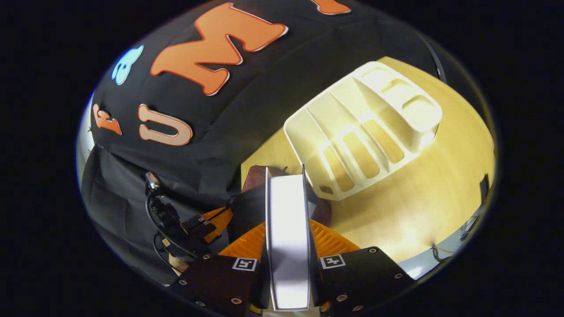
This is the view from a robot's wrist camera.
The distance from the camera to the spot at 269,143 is 704 mm.
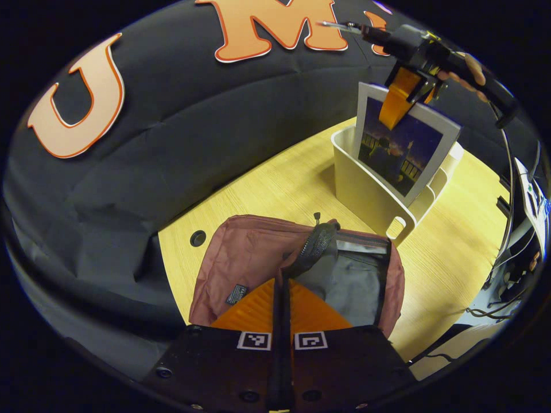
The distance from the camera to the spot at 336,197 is 495 mm.
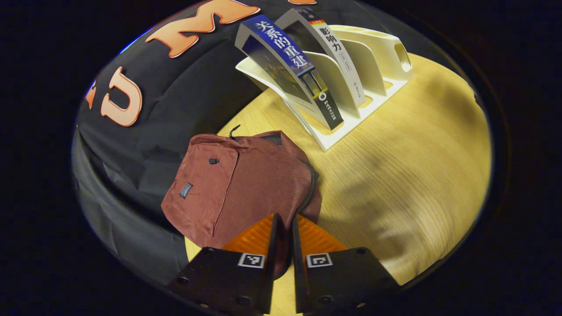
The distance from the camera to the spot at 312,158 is 240 mm.
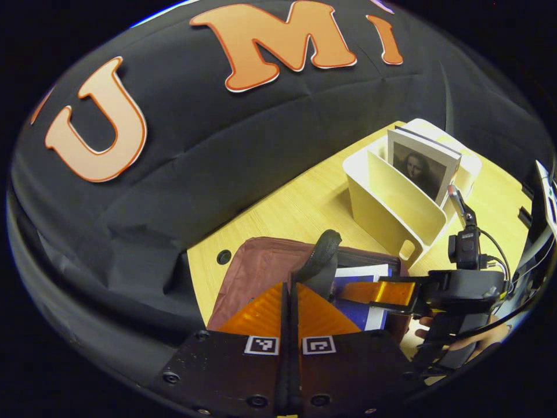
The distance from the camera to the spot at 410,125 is 390 mm.
